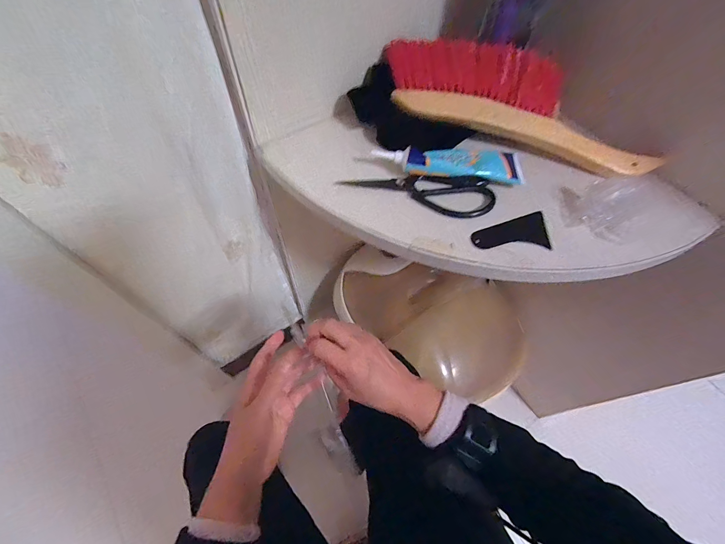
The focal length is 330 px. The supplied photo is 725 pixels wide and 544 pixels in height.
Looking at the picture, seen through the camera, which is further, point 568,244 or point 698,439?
point 698,439

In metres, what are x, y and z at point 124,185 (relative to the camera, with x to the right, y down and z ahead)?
(-0.287, -0.104, 0.405)

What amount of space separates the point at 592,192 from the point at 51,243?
0.65 m

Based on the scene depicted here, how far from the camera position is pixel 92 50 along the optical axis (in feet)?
0.97

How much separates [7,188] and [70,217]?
62mm

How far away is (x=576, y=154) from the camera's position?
430 mm

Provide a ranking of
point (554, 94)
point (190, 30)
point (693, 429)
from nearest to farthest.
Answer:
1. point (190, 30)
2. point (554, 94)
3. point (693, 429)

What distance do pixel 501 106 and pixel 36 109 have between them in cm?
49.4

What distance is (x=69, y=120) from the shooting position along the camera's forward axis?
12.84 inches

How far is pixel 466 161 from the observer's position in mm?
416

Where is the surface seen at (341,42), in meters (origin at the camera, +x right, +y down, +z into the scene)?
(-0.028, -0.298, 0.434)

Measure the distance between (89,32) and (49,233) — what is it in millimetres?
230

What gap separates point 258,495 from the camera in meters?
0.33

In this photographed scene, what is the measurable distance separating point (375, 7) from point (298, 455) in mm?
681

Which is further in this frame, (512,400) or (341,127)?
(512,400)

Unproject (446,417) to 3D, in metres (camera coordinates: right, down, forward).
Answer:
(0.091, 0.157, 0.360)

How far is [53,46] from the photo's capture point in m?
0.28

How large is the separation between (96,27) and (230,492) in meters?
0.43

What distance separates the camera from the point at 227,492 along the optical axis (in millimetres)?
313

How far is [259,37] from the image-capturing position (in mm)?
398

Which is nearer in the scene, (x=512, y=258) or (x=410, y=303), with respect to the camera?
(x=512, y=258)

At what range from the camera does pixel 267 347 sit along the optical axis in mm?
398

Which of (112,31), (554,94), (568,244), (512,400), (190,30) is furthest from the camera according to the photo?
(512,400)
